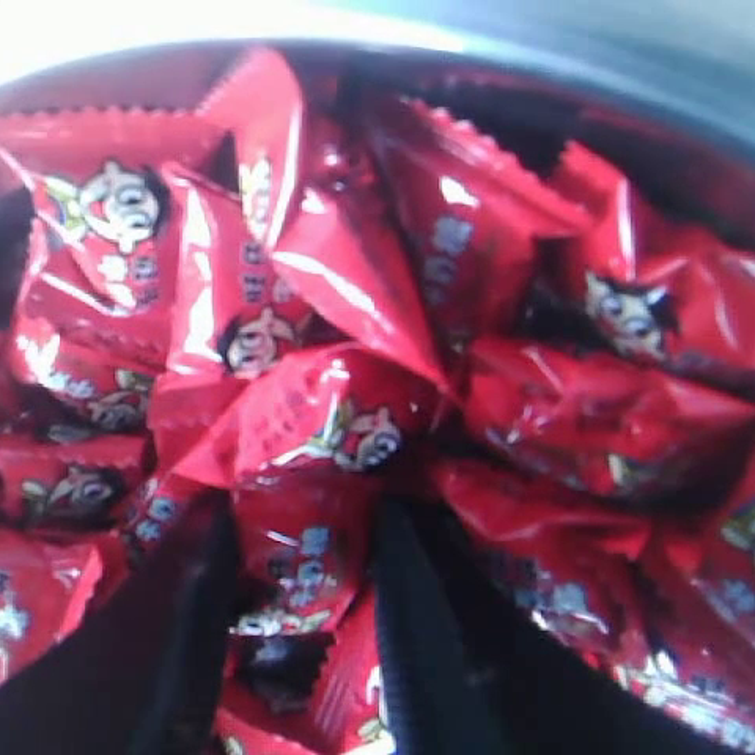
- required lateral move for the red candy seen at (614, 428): Right.
